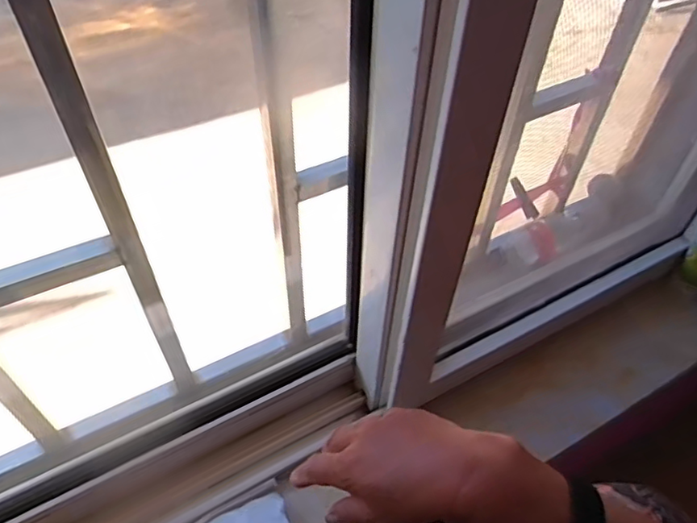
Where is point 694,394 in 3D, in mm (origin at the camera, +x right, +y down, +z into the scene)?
(635, 244, 1019)

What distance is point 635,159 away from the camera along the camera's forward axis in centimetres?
92.8

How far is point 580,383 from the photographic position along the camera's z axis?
76.7 centimetres

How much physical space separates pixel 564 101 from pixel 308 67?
377 millimetres

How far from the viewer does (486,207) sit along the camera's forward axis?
838 millimetres

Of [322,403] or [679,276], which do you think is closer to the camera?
[322,403]

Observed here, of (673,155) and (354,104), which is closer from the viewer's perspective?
(354,104)

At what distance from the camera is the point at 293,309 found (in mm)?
765

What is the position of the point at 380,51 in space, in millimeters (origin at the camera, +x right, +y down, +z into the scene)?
(22, -137, 386)

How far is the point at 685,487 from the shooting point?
1.099 metres

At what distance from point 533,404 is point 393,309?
0.325m

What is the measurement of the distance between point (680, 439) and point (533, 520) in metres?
0.962

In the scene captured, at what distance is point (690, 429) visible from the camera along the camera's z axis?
1.055 meters

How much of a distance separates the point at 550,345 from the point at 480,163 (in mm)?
451

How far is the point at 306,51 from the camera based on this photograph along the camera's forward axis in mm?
727

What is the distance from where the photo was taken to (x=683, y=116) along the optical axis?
0.803 meters

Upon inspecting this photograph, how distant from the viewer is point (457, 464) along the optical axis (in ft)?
1.085

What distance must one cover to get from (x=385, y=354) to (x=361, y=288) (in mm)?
77

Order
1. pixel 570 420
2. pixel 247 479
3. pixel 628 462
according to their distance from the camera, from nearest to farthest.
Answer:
pixel 247 479 → pixel 570 420 → pixel 628 462

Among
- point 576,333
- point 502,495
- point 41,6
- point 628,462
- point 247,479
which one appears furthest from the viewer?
point 628,462

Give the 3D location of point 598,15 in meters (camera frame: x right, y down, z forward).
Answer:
(0.311, -0.305, 0.714)

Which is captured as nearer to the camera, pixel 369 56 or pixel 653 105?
pixel 369 56

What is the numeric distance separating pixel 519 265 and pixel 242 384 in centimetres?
50.0
